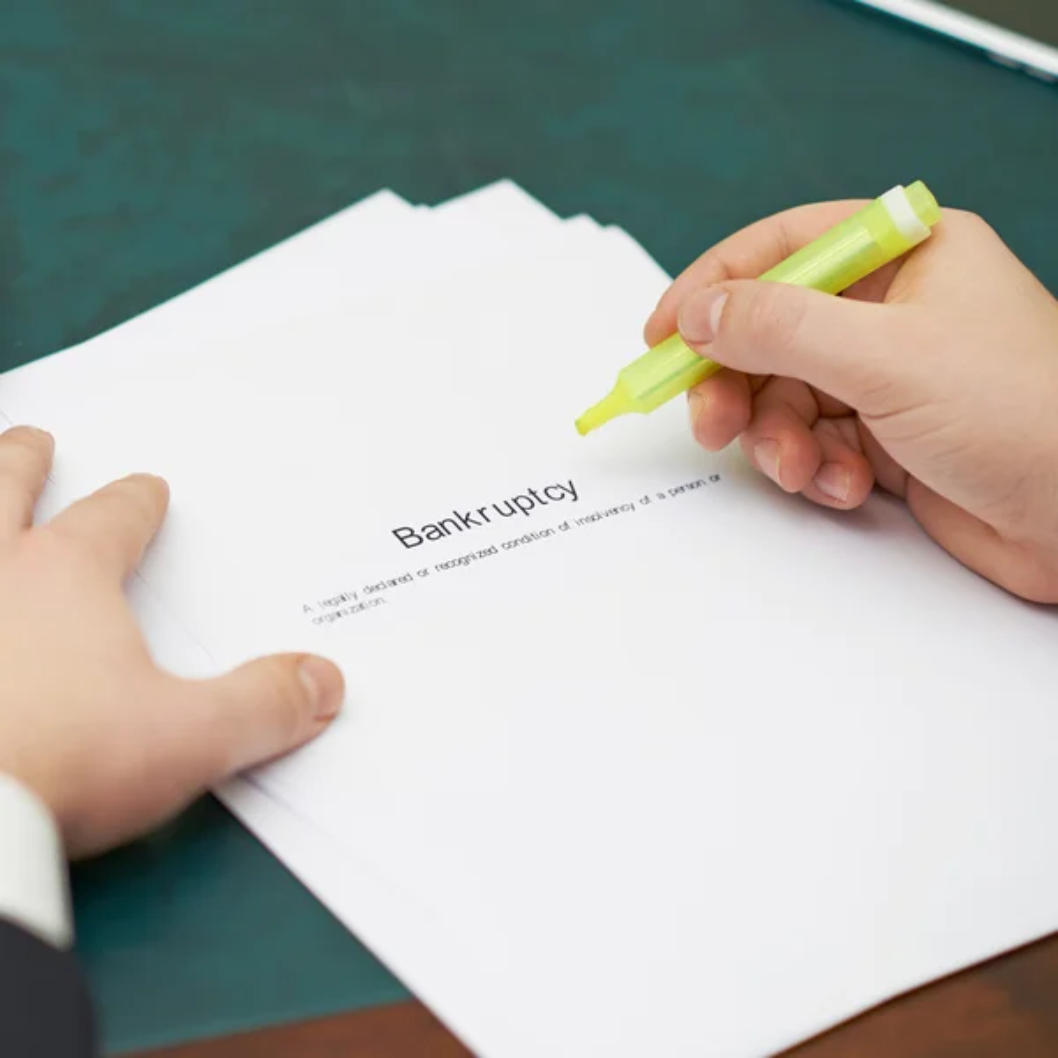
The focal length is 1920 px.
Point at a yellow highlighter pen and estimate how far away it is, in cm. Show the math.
Location: (799, 268)
Endpoints: (577, 431), (933, 198)
Size in the image = √((933 - 577)² + (431 - 198)²) = 425 px
Physical size ≈ 11.5 cm
Distance = focal length × physical size / size in the image = 1920 × 11.5 / 425 = 52.0 cm
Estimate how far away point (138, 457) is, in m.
0.53
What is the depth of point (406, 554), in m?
0.52
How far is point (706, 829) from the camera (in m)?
0.46
